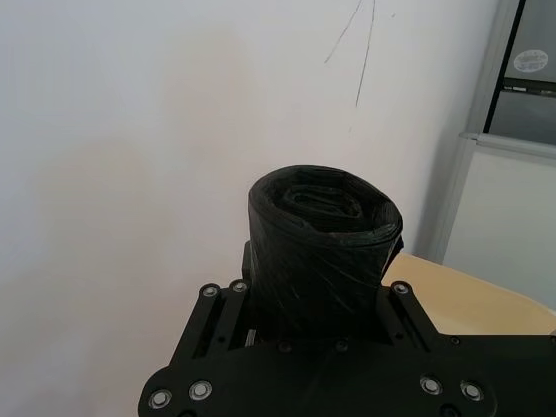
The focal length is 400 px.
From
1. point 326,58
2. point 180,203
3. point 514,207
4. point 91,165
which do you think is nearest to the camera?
point 91,165

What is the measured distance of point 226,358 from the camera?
12.1cm

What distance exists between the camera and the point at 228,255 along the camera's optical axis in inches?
11.87

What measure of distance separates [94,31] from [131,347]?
0.170 metres

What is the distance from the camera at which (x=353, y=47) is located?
1.316 feet

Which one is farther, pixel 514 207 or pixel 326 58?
pixel 514 207

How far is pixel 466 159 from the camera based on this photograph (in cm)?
88.4

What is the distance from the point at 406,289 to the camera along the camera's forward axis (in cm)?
15.3

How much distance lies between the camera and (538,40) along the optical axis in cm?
98.3

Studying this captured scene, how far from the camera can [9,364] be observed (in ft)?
0.562

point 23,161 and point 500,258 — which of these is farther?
point 500,258

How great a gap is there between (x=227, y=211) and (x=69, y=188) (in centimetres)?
12.3

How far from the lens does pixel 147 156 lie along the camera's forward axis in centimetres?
21.6

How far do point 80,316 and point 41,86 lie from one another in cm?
10.9

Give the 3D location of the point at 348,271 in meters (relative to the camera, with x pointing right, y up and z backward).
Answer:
(0.023, -0.020, -0.125)

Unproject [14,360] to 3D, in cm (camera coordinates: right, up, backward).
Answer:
(-11.6, -6.7, -17.3)

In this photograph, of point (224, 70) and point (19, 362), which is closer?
point (19, 362)

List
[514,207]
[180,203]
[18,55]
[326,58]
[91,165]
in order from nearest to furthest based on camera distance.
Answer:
[18,55] → [91,165] → [180,203] → [326,58] → [514,207]

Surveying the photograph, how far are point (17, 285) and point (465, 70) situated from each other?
0.923 m

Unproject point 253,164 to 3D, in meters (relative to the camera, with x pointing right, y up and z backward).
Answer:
(-0.018, 0.033, -0.304)

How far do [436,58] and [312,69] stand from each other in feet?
1.316

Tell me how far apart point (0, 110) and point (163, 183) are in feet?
0.295

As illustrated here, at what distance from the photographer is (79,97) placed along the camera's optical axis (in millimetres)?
177
